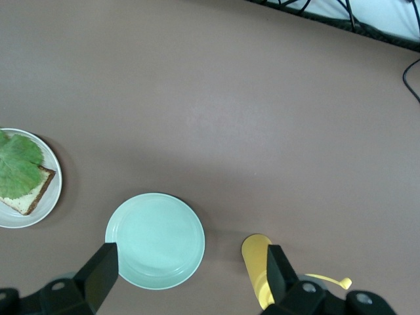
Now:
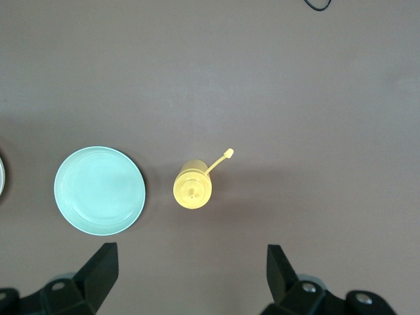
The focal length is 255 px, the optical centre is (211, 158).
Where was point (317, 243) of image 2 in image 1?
out of view
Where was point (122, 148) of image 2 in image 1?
[190, 201]
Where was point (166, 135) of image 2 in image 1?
[240, 201]
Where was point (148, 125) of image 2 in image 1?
[225, 186]
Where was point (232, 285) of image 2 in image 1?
out of view
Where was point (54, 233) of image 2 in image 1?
hidden
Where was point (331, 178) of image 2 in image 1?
[396, 292]
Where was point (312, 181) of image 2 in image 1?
[375, 290]
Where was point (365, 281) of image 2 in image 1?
out of view
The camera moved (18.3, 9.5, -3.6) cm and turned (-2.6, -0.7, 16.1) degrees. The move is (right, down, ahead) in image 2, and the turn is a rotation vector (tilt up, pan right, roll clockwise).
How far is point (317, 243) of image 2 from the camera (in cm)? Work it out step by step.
Same point in image 1: out of view, so can't triangulate
Estimated depth ≈ 59.0 cm
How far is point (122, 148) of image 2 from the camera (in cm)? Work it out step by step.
Same point in image 1: (190, 201)
Lens distortion: small
Without the rotation = (190, 201) rotated by (2.6, 0.7, -16.1) degrees = (204, 193)
Disparity in x = 204 - 122 = 82 px
Pixels from centre = 204 - 211 = -7 px
Depth = (focal length · move right - pixels from centre · move ahead) / disparity = (255 · 18.3 - (-7) · (-3.6)) / 82 = (4666.5 - 25.2) / 82 = 4641.3 / 82 = 56.6 cm
